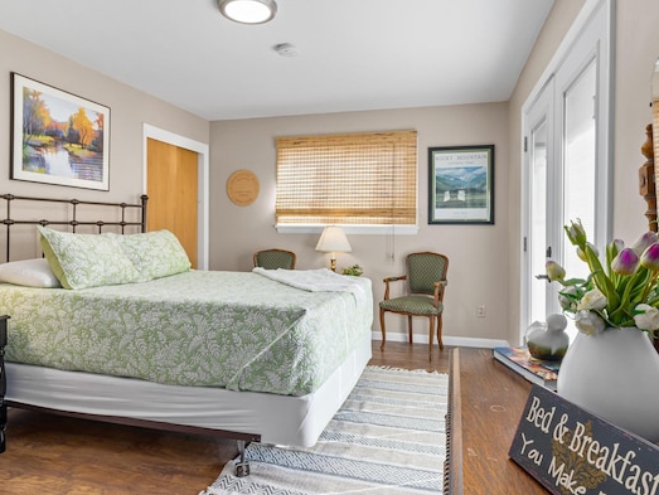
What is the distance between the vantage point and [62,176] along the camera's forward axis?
3.53m

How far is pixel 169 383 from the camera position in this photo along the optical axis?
239cm

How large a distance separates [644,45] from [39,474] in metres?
2.96

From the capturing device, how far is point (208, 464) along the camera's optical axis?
2378mm

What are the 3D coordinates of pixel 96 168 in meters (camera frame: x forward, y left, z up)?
(3.87, 1.93, 0.66)

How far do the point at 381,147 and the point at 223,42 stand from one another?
2.35 metres

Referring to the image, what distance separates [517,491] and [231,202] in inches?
207

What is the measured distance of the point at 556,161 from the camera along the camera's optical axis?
2.82 meters

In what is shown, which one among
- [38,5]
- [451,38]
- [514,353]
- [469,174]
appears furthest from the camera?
[469,174]

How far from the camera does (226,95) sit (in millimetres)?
4626

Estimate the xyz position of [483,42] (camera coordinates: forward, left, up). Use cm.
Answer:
(338, -106, 142)

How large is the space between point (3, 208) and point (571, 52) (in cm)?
352

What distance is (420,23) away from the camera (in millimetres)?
3045

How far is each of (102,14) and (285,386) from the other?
8.09 feet

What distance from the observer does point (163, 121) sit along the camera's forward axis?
4797 millimetres

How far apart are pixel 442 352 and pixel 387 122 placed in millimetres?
2471

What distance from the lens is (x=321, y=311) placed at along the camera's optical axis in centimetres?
249

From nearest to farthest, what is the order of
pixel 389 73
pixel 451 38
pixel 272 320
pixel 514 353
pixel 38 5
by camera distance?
pixel 514 353 → pixel 272 320 → pixel 38 5 → pixel 451 38 → pixel 389 73

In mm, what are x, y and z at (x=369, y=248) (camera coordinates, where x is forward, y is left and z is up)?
(5302, -439, -15)

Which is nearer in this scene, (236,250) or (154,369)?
(154,369)

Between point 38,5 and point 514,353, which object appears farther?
point 38,5

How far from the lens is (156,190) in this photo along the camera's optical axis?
4.87 metres

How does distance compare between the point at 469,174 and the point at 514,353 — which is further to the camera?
the point at 469,174
